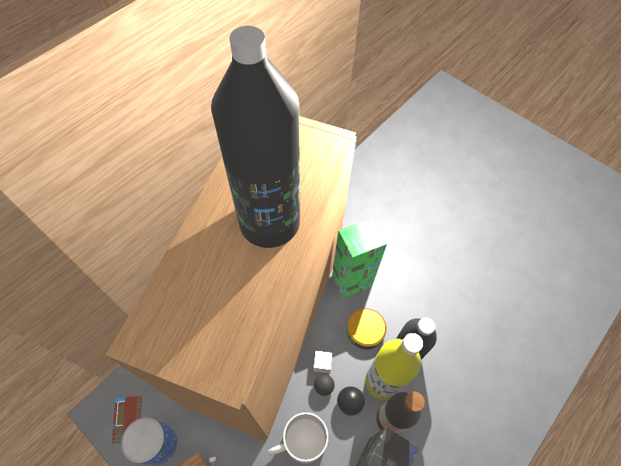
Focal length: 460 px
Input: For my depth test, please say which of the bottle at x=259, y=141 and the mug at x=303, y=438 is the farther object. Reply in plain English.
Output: The mug is the more distant one.
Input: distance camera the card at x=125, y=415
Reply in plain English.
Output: Close to 93.7cm.
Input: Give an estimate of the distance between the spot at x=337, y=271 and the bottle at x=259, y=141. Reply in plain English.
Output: It's about 61.7cm.
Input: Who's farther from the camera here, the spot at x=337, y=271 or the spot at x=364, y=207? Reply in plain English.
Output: That's the spot at x=364, y=207.
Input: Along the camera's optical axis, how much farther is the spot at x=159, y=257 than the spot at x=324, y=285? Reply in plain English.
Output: It's 44.4cm farther away.
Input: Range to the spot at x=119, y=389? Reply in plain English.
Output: Close to 96.2cm.
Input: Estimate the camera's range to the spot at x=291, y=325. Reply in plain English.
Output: Roughly 71.8cm.
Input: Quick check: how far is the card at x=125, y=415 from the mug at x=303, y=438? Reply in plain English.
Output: Around 36.5cm, point to point.
